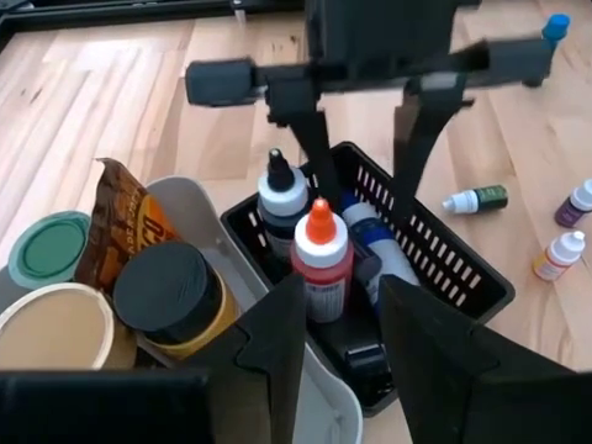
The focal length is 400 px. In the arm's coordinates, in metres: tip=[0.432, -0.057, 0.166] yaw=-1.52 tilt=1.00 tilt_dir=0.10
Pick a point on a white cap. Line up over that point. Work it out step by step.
White cap: pixel (588, 195)
Spot straight below the gripper: (346, 390)
Error right in the picture: about 0.174 m
Error up in the picture: about 0.129 m
Picture right, in the arm's axes = (cos(yaw), sin(yaw)) = (cos(-1.52), sin(-1.52)) = (0.051, -0.999)
Picture up, in the arm's axes = (-sin(yaw), cos(yaw)) = (0.999, 0.051)
Move = error right * picture right + error up * picture up = 0.174 * (0.051, -0.999) + 0.129 * (0.999, 0.051) = (0.138, -0.167) m
New position = tip + move = (0.432, -0.057) + (0.138, -0.167) = (0.570, -0.224) m
Distance to move = sqrt(0.138^2 + (-0.167)^2) = 0.217 m
Lined up already (within 0.02 m)? 0.217 >= 0.02, so no
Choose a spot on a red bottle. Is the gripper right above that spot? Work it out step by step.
Red bottle: pixel (322, 250)
Spot straight below the gripper: (346, 390)
Error right in the picture: about -0.009 m
Error up in the picture: about 0.064 m
Picture right, in the arm's axes = (cos(yaw), sin(yaw)) = (cos(-1.52), sin(-1.52)) = (0.051, -0.999)
Picture up, in the arm's axes = (-sin(yaw), cos(yaw)) = (0.999, 0.051)
Move = error right * picture right + error up * picture up = -0.009 * (0.051, -0.999) + 0.064 * (0.999, 0.051) = (0.063, 0.012) m
New position = tip + move = (0.432, -0.057) + (0.063, 0.012) = (0.495, -0.045) m
Distance to move = sqrt(0.063^2 + 0.012^2) = 0.064 m
Lined up (within 0.02 m)? 0.064 >= 0.02, so no
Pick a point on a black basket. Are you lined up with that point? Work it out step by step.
Black basket: pixel (454, 271)
Spot straight below the gripper: (346, 390)
Error right in the picture: about 0.073 m
Error up in the picture: about 0.079 m
Picture right, in the arm's axes = (cos(yaw), sin(yaw)) = (cos(-1.52), sin(-1.52)) = (0.051, -0.999)
Picture up, in the arm's axes = (-sin(yaw), cos(yaw)) = (0.999, 0.051)
Move = error right * picture right + error up * picture up = 0.073 * (0.051, -0.999) + 0.079 * (0.999, 0.051) = (0.083, -0.069) m
New position = tip + move = (0.432, -0.057) + (0.083, -0.069) = (0.515, -0.126) m
Distance to move = sqrt(0.083^2 + (-0.069)^2) = 0.108 m
Lined up (within 0.02 m)? 0.108 >= 0.02, so no
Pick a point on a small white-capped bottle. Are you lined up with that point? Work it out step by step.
Small white-capped bottle: pixel (560, 254)
Spot straight below the gripper: (346, 390)
Error right in the picture: about 0.144 m
Error up in the picture: about 0.090 m
Picture right, in the arm's axes = (cos(yaw), sin(yaw)) = (cos(-1.52), sin(-1.52)) = (0.051, -0.999)
Picture up, in the arm's axes = (-sin(yaw), cos(yaw)) = (0.999, 0.051)
Move = error right * picture right + error up * picture up = 0.144 * (0.051, -0.999) + 0.090 * (0.999, 0.051) = (0.097, -0.139) m
New position = tip + move = (0.432, -0.057) + (0.097, -0.139) = (0.529, -0.196) m
Distance to move = sqrt(0.097^2 + (-0.139)^2) = 0.169 m
Lined up (within 0.02 m)? 0.169 >= 0.02, so no
